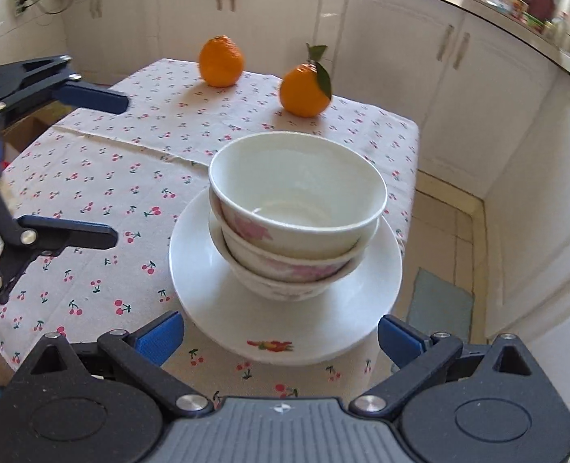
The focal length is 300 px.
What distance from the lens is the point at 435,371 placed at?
0.223 feet

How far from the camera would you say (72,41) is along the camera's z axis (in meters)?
1.245

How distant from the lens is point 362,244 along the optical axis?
165 mm

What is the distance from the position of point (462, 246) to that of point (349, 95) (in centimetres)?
71.9

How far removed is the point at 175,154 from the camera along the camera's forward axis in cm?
34.9

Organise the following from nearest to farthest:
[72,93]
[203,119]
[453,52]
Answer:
[72,93], [203,119], [453,52]

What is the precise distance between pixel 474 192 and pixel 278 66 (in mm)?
937

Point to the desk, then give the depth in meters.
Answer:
(101, 177), 0.318 meters

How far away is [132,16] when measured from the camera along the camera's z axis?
3.440 feet

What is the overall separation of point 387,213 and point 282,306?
0.175m

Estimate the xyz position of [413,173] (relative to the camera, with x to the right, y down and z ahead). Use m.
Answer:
(0.179, -0.083, 0.390)

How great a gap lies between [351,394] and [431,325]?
0.749 metres

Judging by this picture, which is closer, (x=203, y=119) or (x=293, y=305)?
(x=293, y=305)

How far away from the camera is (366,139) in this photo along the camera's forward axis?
16.38 inches

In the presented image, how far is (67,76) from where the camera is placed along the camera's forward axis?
0.478ft

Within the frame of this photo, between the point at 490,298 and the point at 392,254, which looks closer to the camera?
the point at 392,254

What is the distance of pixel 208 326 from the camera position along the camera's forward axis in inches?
7.17

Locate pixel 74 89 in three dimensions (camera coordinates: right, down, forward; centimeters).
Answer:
(-13.8, -9.6, 14.7)

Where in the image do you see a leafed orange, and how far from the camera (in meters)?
[304,89], 0.392 meters
